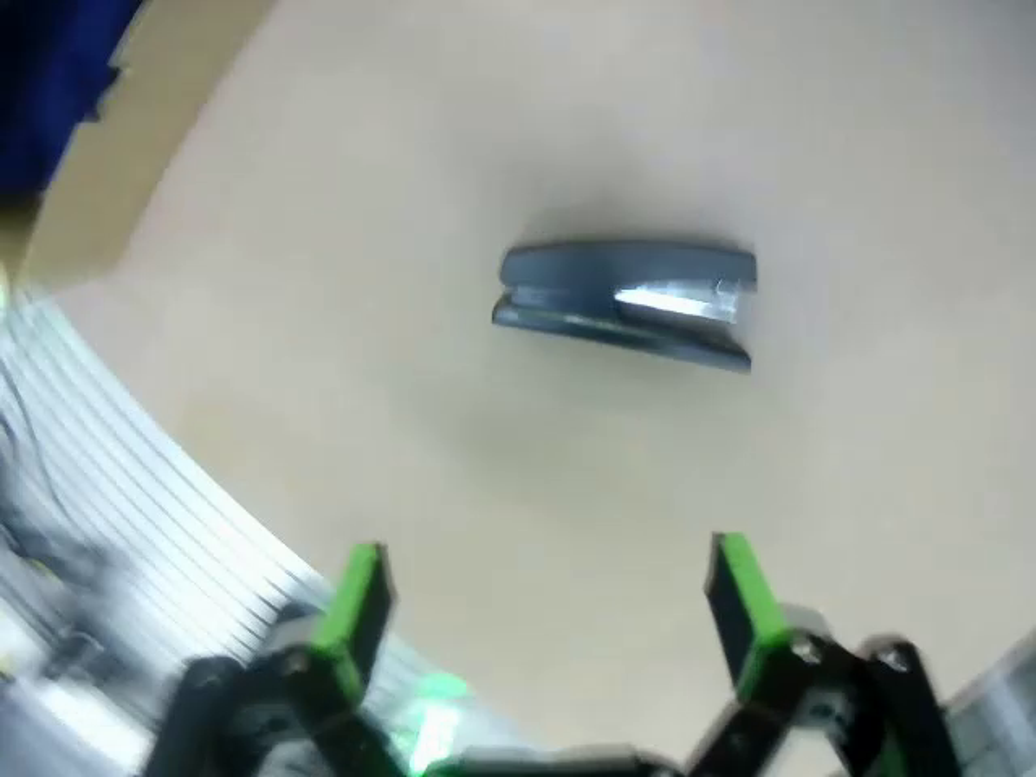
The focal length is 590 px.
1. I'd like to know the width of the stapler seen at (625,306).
4.9 cm.
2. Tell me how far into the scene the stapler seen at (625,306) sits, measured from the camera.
25.2 cm.
